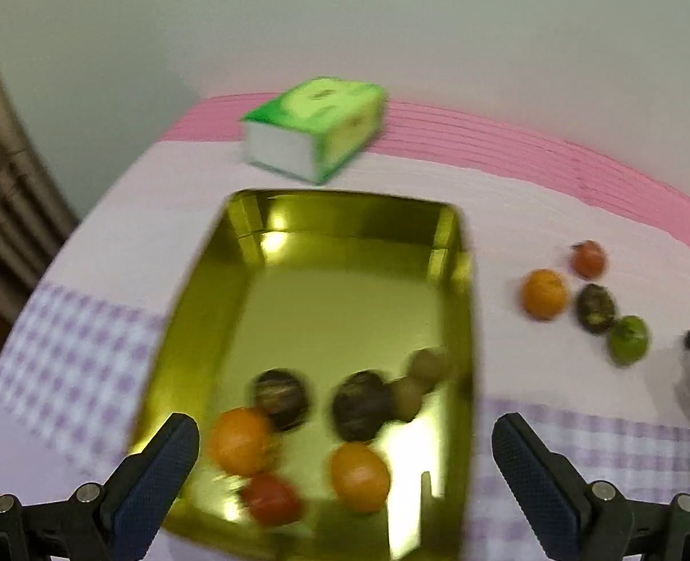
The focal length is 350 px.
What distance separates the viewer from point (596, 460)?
17.2cm

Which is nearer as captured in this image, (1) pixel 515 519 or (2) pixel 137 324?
(1) pixel 515 519

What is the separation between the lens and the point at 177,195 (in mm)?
345

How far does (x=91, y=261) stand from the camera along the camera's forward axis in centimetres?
29.2

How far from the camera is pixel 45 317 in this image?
253mm

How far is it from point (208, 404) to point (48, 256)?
3.424 feet

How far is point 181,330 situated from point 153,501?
0.148 meters

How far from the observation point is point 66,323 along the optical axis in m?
0.249

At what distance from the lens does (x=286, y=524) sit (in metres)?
0.150

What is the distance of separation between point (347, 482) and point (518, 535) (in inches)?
4.51

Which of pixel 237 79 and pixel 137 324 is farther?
pixel 237 79

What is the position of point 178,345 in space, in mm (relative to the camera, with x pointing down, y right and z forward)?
(39, -104, 200)

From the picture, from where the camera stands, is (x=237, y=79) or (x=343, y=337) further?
(x=237, y=79)

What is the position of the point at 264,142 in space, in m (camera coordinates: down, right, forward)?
(-0.141, -0.081, 0.333)

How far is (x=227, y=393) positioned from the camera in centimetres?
21.2

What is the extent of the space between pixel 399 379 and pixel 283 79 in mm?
473

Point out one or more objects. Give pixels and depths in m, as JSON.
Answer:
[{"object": "gold tin", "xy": [349, 292], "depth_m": 0.258}]

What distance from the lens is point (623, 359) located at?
8.01 inches
